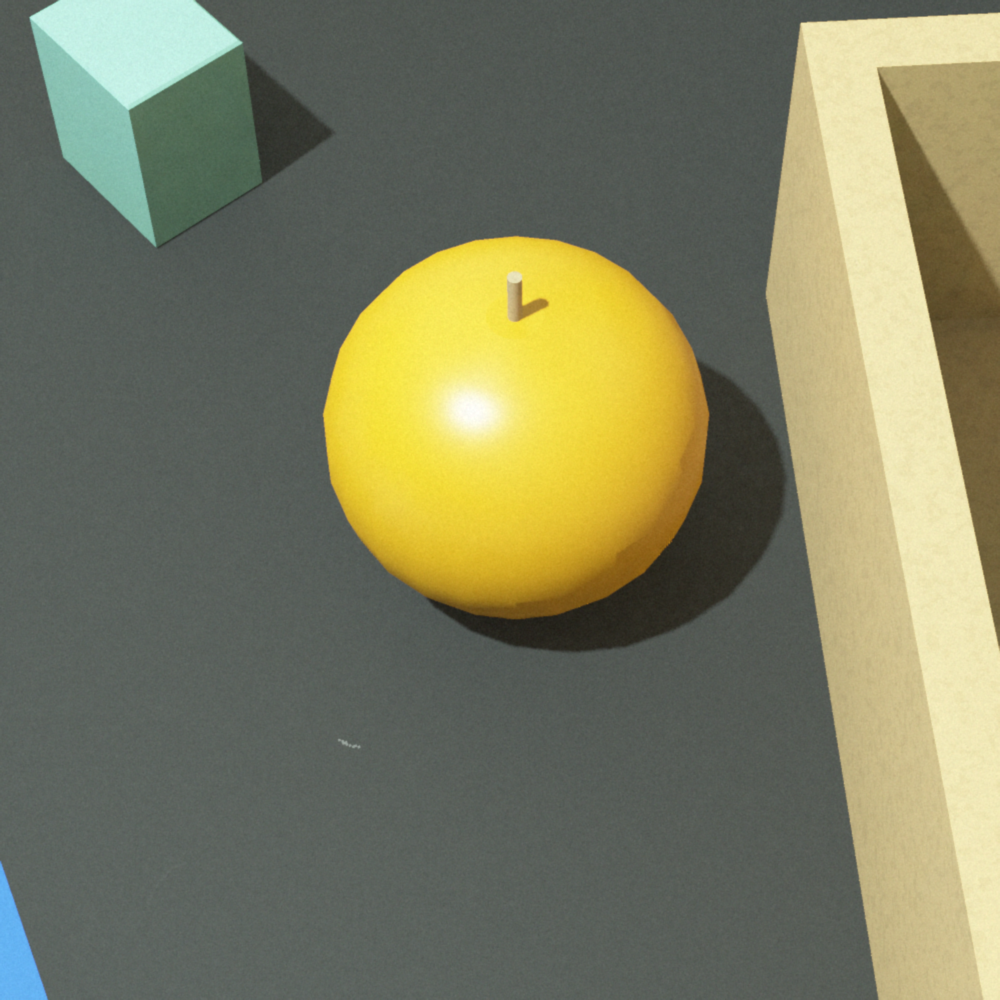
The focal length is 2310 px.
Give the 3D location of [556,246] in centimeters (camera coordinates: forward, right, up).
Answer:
(40.5, 1.0, 4.4)

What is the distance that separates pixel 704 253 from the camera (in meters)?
0.479

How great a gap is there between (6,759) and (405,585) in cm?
7.9

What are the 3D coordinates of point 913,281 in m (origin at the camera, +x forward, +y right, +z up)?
(0.377, 0.067, 0.036)

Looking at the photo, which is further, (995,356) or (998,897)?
(995,356)

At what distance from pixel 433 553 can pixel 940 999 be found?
4.49 inches

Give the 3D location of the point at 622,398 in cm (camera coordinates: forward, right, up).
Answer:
(38.7, 2.0, 1.7)

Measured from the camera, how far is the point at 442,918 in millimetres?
395

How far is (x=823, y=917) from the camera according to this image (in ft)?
1.295

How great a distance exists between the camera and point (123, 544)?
44.0cm

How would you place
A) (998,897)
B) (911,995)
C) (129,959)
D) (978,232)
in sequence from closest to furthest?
(998,897), (911,995), (129,959), (978,232)

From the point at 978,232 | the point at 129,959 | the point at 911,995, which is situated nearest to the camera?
the point at 911,995

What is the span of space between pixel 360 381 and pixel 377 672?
0.059 m

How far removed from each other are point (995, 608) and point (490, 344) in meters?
0.111

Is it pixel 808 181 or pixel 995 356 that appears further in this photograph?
pixel 995 356

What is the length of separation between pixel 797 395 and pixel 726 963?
111mm

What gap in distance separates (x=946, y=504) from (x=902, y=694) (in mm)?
30

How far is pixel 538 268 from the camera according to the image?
397mm

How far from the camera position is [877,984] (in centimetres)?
38.7

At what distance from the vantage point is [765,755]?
1.354 feet

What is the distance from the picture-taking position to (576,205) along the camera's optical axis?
1.599ft

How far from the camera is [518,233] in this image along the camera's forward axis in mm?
483
